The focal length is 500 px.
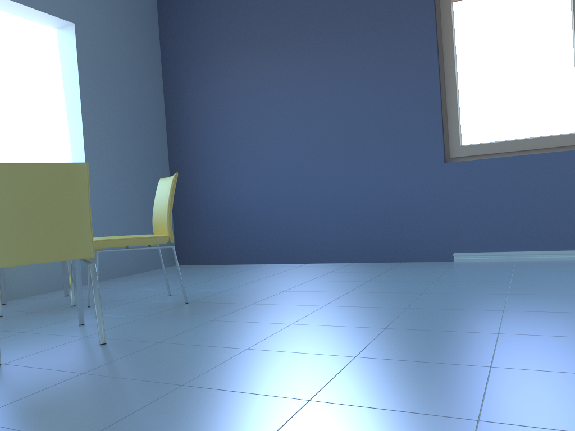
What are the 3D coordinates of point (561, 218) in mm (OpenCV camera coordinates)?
(1798, 17, 3264)

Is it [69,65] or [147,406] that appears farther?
[69,65]

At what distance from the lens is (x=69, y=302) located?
298cm

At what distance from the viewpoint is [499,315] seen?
6.34 ft

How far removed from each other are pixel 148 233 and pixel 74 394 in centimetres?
308

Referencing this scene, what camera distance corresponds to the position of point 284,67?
409 centimetres

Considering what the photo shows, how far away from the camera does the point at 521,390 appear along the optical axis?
1.19 meters

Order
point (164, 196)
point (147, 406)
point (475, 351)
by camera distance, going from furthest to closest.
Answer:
1. point (164, 196)
2. point (475, 351)
3. point (147, 406)

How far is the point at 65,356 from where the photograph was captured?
69.8 inches

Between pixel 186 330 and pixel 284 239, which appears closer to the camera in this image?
pixel 186 330

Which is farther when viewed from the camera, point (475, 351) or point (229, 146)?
point (229, 146)

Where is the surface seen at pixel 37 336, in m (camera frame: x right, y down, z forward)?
(-1.06, 0.52, 2.12)

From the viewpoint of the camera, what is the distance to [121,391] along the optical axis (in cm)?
138

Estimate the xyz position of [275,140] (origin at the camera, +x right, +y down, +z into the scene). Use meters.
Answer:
(-0.10, -0.63, 4.16)

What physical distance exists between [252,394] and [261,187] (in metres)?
3.04

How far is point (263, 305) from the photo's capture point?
2453 millimetres

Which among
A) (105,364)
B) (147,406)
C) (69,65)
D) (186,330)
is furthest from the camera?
(69,65)

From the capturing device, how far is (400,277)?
3029 millimetres

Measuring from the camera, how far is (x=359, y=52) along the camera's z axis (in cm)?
381

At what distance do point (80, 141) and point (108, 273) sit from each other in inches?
41.1

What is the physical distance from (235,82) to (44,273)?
2160mm

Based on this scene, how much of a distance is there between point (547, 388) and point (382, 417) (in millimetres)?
423

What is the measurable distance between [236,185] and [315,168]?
0.76m
